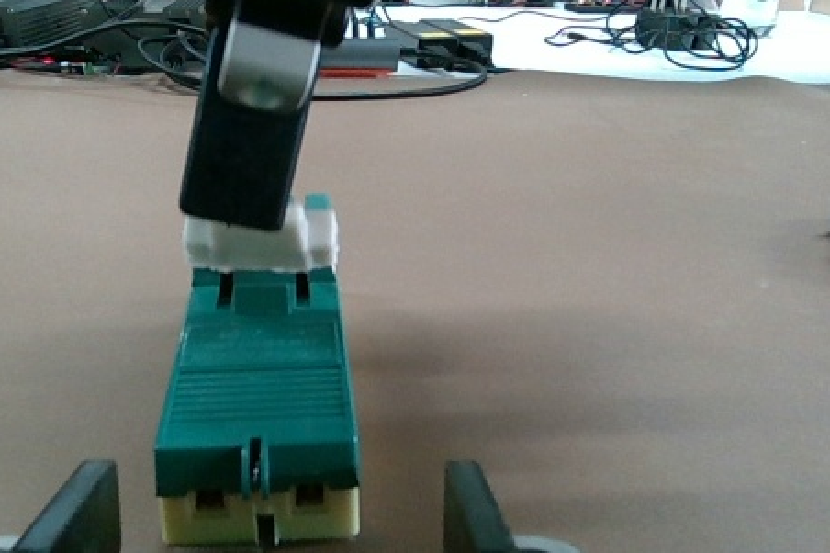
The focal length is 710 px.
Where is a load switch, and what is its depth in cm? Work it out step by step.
Position in the image: (257, 410)
Opposite edges: (171, 376), (347, 366)
Size in pixels = √((347 − 171)² + (376 − 366)²) = 176 px
Actual size ≈ 4.2 cm
Distance from the camera = focal length × actual size ÷ size in pixels = 710 × 4.2 ÷ 176 = 16.9 cm
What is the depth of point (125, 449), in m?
0.19
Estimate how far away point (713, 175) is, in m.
0.40
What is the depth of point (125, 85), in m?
0.61
